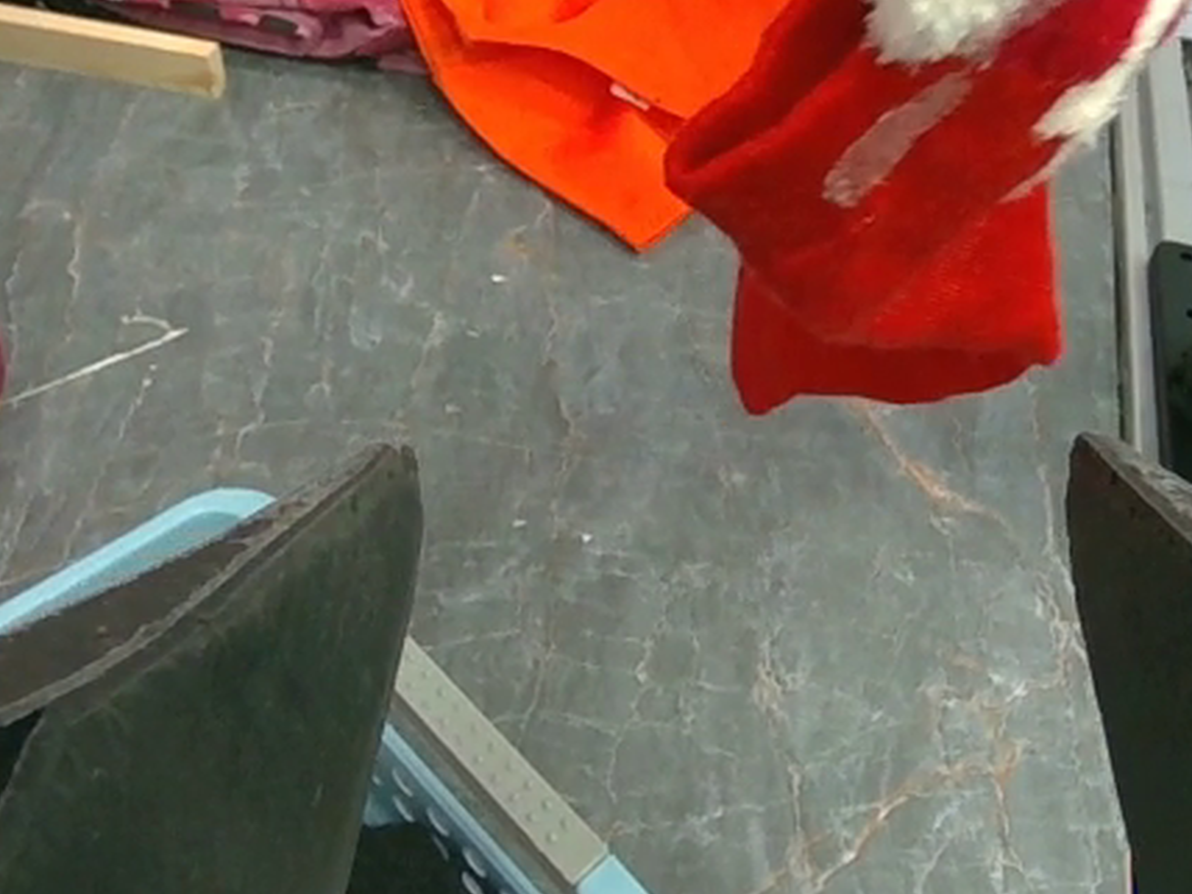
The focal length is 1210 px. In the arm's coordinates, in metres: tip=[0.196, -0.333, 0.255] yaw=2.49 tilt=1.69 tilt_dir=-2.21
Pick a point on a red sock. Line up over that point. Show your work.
Red sock: at (978, 15)
Spot straight below the gripper: (741, 469)
Error right in the image ≈ 0.015 m
Error up in the image ≈ -0.001 m
Image right, in the arm's axes = (cos(yaw), sin(yaw)) = (cos(2.49), sin(2.49)) = (-0.795, 0.606)
Image up, in the arm's axes = (-sin(yaw), cos(yaw)) = (-0.606, -0.795)
Move = error right × image right + error up × image up = 0.015 × (-0.795, 0.606) + (-0.001) × (-0.606, -0.795) = (-0.011, 0.010) m
Goal = tip + move = (0.196, -0.333) + (-0.011, 0.010) = (0.185, -0.323) m
Length of the move = √((-0.011)² + 0.010²) = 0.015 m
Lined up already (within 0.02 m)? 0.015 < 0.02, so yes
